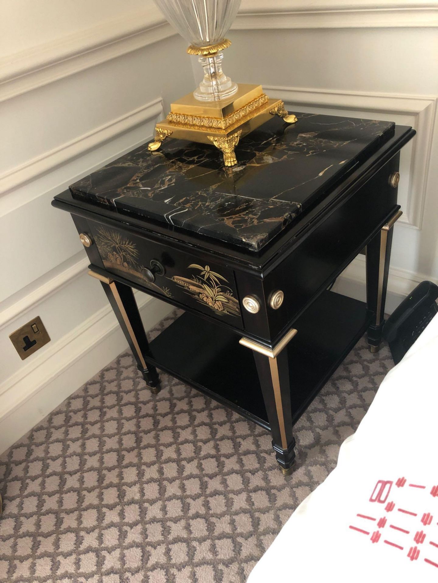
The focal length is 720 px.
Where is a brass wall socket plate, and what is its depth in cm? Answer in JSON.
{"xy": [29, 337], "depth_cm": 177.4}
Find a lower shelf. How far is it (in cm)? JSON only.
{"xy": [237, 363], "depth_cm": 171.1}
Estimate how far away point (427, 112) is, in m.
1.587
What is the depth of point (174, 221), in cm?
131.6
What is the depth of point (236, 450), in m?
1.659
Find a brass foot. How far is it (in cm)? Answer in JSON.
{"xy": [227, 146], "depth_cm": 141.4}
